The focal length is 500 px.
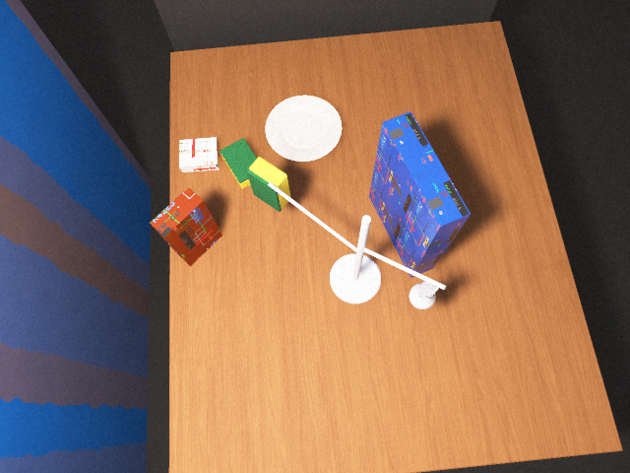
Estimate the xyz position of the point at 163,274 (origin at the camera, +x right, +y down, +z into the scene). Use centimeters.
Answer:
(-51.4, 12.9, 171.8)

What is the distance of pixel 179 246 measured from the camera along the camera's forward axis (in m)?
0.939

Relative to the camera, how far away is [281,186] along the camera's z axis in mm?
880

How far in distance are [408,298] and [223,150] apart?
1.636 ft

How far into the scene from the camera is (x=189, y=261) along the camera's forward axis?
1.016 metres

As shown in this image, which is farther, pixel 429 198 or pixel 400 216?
pixel 400 216

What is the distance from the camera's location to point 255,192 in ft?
3.113

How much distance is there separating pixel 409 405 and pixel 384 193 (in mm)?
397

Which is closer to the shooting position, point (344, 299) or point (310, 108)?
point (344, 299)

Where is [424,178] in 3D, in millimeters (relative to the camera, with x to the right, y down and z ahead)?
(169, -89, 777)

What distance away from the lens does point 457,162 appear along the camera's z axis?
1.105 meters

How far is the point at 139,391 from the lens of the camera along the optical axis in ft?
4.976

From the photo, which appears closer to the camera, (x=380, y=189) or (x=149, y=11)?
(x=380, y=189)

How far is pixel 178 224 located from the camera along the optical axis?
87.9 cm

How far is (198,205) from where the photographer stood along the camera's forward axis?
89.0cm

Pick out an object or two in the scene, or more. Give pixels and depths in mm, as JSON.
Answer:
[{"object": "plate", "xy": [303, 128], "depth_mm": 1139}, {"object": "sponge", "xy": [263, 178], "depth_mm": 873}, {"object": "box", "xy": [187, 227], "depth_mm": 912}]

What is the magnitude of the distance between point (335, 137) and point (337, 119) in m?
0.045

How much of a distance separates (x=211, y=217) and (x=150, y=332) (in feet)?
2.776
